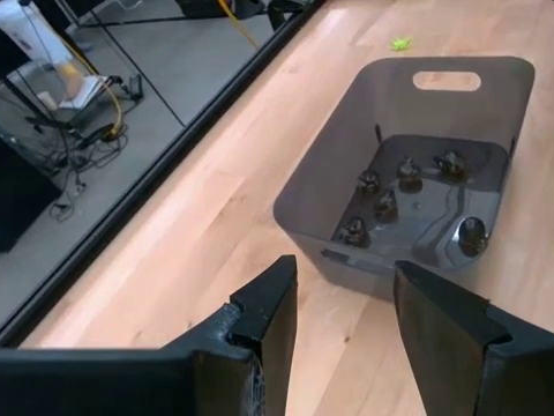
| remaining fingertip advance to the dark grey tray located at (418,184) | 22.9 centimetres |
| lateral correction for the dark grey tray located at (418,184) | right |
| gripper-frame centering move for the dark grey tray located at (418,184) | 9.1 centimetres right, 3.7 centimetres down |
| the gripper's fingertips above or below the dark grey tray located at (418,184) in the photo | below |
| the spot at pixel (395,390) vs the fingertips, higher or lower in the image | lower |
